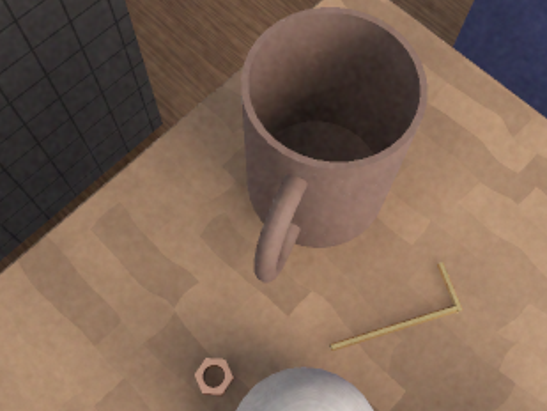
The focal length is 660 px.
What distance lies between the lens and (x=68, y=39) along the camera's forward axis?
801mm

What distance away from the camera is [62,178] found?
1.023 metres

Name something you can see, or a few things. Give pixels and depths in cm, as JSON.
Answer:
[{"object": "mug", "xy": [326, 114], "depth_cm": 36.6}, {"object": "nut", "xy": [206, 367], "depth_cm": 32.3}, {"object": "hex key", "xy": [409, 321], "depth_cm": 33.7}]

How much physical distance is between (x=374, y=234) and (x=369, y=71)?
0.298 feet

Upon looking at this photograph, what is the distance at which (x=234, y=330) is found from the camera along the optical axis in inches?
13.30

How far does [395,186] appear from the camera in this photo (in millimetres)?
366

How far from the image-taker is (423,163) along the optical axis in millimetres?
371

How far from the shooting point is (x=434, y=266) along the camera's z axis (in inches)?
13.79

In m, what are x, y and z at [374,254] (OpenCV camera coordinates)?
(0.053, 0.026, 0.352)

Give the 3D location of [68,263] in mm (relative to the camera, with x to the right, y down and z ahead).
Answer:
(-107, 30, 349)

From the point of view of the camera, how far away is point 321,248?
353 millimetres

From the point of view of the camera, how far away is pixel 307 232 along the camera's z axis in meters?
0.332

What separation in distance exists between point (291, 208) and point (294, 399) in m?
0.076
